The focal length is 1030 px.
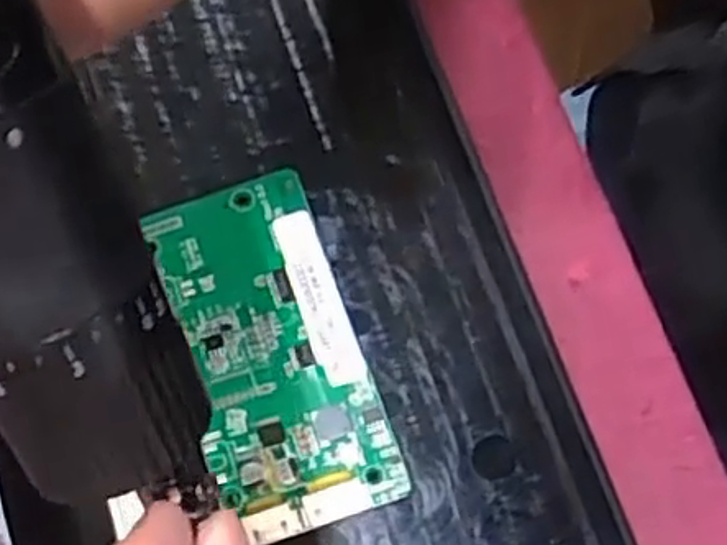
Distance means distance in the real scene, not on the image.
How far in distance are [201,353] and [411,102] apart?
95 mm

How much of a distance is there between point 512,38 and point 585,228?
0.06 m

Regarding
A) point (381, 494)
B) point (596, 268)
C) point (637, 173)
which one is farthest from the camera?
point (637, 173)

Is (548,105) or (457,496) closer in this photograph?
(457,496)

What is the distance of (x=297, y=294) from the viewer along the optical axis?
276 mm

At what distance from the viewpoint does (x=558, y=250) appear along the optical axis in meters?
0.29

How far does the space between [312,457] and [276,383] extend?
22mm

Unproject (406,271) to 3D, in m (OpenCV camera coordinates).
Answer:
(0.012, 0.000, 0.286)

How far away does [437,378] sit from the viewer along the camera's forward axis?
0.907ft

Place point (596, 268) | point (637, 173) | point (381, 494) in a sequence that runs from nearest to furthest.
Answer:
1. point (381, 494)
2. point (596, 268)
3. point (637, 173)

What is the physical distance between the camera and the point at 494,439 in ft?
0.89

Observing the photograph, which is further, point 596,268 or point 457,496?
point 596,268

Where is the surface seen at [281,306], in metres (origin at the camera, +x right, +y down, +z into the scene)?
(-0.022, 0.009, 0.275)

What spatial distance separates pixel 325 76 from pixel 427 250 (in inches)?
2.33

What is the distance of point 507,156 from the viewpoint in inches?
11.84

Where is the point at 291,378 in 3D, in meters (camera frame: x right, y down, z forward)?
(-0.019, 0.028, 0.269)

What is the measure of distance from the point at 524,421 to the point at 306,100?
0.11 m

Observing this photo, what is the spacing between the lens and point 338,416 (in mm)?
266

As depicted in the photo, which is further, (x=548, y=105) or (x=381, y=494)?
(x=548, y=105)

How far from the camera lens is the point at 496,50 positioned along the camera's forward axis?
31.2 centimetres

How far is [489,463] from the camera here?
10.59 inches

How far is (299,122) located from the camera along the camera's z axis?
0.30m

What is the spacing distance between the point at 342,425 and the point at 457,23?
126mm
